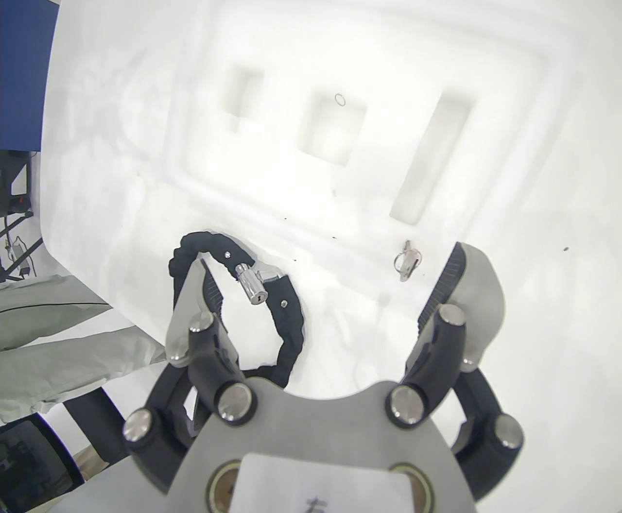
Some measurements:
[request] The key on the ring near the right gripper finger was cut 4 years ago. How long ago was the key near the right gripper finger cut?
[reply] 4 years ago.
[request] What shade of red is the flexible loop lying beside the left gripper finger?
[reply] The loop beside the left gripper finger is not red; it is black.
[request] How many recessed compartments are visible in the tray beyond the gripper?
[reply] There are three recessed compartments in the tray.
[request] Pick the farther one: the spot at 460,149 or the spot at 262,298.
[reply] spot at 262,298
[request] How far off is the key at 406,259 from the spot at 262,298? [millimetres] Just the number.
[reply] 138
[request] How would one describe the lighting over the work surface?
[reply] Very bright, nearly overexposed.
